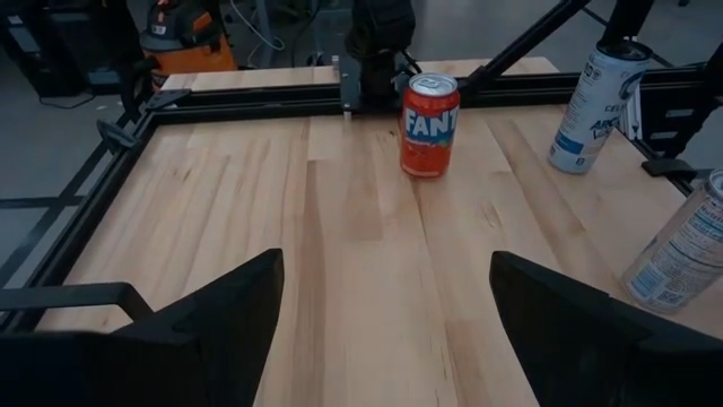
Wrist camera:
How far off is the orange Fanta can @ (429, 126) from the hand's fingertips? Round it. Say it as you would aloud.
thirty-three centimetres
